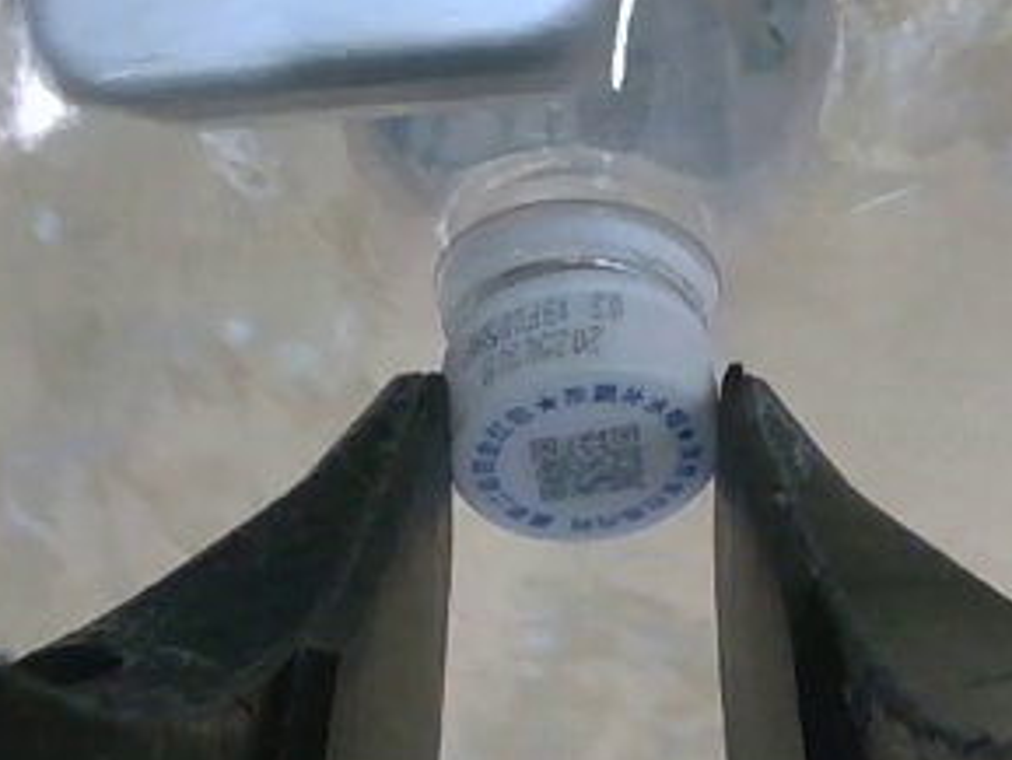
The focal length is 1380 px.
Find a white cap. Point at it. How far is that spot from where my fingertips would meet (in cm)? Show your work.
Where the fingertips would meet: pixel (585, 404), depth ≈ 14.9 cm
White cap: pixel (583, 376), depth ≈ 14.0 cm
Forward = object depth − fingertip depth = 14.0 − 14.9 = -0.9 cm
Right of the fingertips ≈ 0.0 cm
Down from the fingertips ≈ -0.4 cm
Straight-line distance = √(forward² + right² + down²) = √((-0.9)² + 0.0² + (-0.4)²) = 1.0 cm
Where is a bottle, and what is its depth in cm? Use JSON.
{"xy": [583, 208], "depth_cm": 15.0}
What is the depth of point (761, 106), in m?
0.355
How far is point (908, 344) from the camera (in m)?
0.381
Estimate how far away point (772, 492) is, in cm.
11.4
